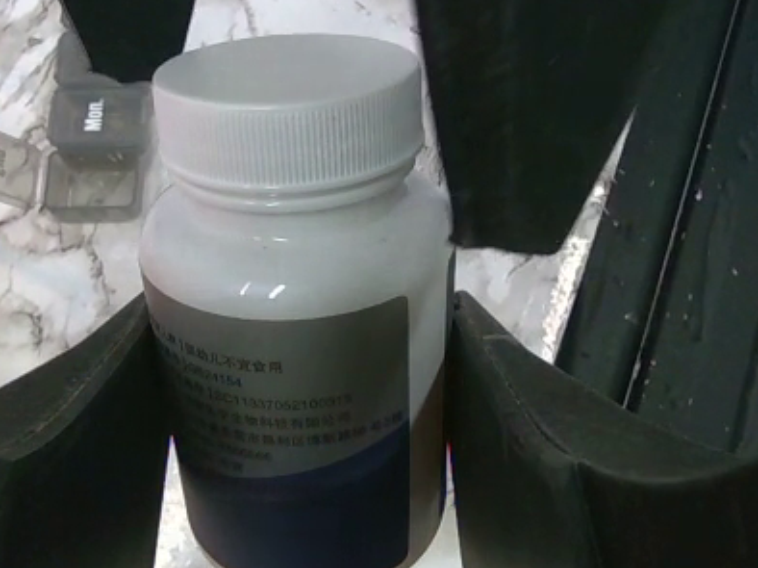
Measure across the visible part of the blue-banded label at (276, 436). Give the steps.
True size ≈ 4.3 cm
Edges: (176, 436), (441, 436)
Size in pixels = 441 − 176 = 265 px
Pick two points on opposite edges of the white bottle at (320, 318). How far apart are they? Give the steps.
True size ≈ 4.4 cm
Edges: (152, 318), (449, 318)
Size in pixels = 449 − 152 = 297 px
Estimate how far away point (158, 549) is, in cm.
28.6
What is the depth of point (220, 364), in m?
0.105
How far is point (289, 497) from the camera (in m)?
0.114
